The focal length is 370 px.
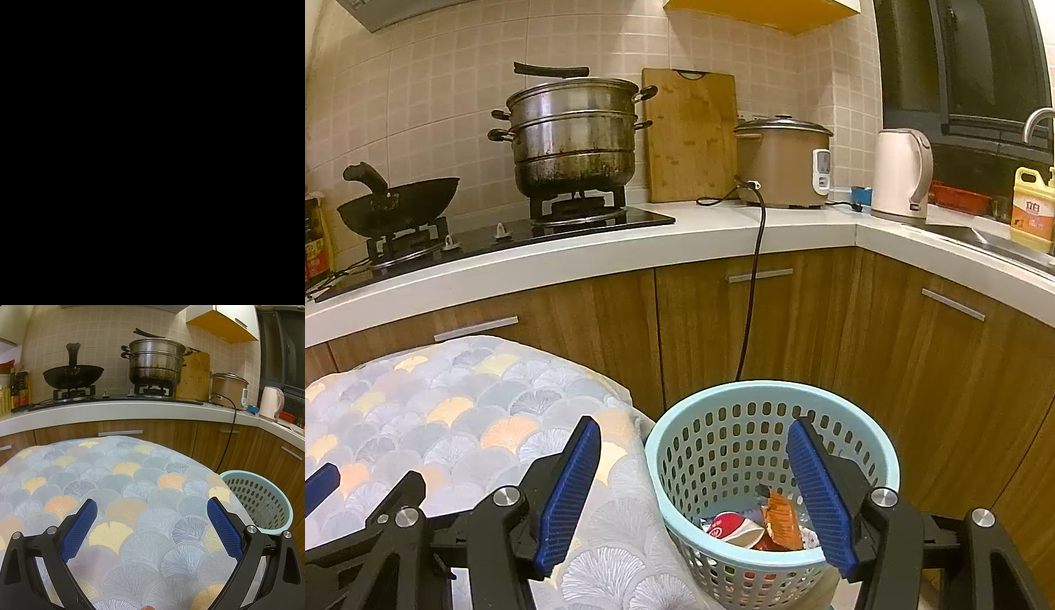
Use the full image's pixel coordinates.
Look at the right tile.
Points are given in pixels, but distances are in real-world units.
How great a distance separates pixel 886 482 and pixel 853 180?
116.2cm

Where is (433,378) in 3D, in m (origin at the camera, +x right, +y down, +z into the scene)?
(-0.311, 0.084, 0.374)

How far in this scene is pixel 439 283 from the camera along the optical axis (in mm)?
446

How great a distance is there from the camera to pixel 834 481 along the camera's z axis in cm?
7.9

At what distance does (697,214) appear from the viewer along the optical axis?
77.1 cm

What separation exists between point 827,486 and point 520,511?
76 millimetres

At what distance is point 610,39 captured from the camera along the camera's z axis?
0.89 meters

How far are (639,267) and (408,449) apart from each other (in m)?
0.41

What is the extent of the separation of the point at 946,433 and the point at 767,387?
43.4 cm

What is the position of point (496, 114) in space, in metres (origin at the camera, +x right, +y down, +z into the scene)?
(-0.427, -0.447, 0.683)

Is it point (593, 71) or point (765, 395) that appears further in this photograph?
point (593, 71)

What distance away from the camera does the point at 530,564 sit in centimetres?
5.7

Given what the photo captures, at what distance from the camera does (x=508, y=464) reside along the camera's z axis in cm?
26.1

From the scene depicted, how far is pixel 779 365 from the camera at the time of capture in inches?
30.31

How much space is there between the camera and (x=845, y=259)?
735 millimetres

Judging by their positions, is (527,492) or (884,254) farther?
(884,254)

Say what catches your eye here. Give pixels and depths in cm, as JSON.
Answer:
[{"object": "light-blue perforated trash basket", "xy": [771, 473], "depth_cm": 48.6}]

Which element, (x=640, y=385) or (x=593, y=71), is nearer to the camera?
(x=640, y=385)
